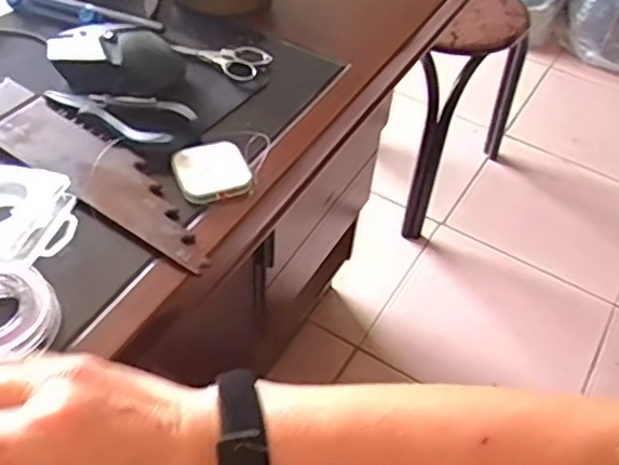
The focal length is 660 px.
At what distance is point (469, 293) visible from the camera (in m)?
1.41

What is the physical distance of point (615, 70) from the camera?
1.91 meters

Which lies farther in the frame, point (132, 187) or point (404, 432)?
point (132, 187)

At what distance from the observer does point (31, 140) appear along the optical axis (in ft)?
1.63

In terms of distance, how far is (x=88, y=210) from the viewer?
0.47 metres

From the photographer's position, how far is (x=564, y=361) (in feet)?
4.38

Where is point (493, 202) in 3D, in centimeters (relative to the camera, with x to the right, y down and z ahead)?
(43.1, -7.0, 155.7)

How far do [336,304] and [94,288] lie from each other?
942mm

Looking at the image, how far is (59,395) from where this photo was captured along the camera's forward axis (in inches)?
10.95

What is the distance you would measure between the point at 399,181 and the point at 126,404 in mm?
1416

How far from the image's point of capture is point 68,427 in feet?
0.89

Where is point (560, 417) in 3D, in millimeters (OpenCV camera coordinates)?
(123, 91, 327)

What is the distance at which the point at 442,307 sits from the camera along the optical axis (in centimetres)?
136.9

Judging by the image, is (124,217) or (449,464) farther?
(124,217)

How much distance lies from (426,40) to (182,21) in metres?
0.34

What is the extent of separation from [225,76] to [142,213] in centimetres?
17.5

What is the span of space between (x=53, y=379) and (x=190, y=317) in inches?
32.02

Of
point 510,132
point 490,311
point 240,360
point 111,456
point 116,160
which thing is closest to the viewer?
point 111,456

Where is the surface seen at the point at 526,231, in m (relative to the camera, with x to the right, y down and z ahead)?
(0.486, -0.001, 1.487)

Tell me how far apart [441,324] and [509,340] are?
14.6cm

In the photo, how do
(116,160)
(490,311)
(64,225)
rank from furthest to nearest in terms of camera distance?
(490,311) > (116,160) > (64,225)

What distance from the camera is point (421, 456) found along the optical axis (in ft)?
1.06

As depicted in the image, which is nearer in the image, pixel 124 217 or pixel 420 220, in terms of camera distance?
pixel 124 217
